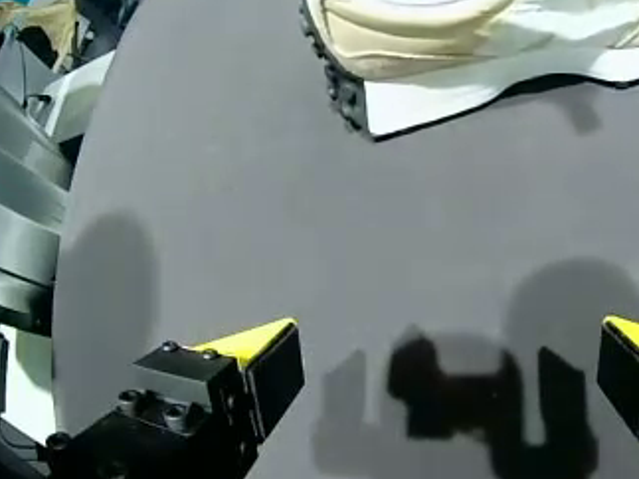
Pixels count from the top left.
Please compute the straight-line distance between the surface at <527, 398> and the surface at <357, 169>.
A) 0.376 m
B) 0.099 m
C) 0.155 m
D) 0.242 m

C

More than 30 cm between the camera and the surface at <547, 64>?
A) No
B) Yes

A

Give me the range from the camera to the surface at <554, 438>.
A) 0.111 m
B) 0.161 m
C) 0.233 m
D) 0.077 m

B

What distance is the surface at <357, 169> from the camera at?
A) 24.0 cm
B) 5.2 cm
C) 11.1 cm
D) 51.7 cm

A

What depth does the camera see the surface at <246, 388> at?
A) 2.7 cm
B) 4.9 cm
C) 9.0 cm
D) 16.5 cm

C

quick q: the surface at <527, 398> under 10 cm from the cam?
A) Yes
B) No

B

